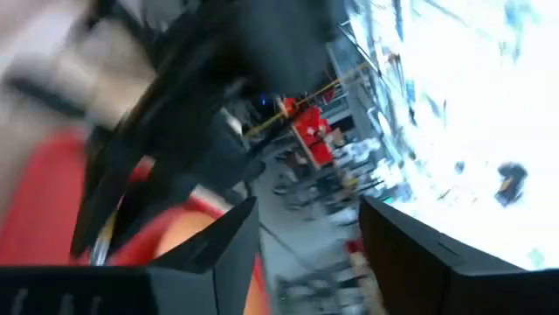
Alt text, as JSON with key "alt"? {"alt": "Tilted, blurry view past black gripper jaws toward a cluttered indoor space and a bright white area"}
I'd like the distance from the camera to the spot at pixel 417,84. 12.3 ft
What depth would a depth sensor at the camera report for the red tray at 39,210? 0.9 ft
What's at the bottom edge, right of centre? a black gripper jaw
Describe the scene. A tilted, partly blurred view looks past two black gripper jaws at the bottom edge. A blurred black shape and a large red object fill the left side, while a bright white area takes up the right. Between them is a cluttered indoor background with some red items.
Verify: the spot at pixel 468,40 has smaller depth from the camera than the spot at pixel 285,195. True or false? True
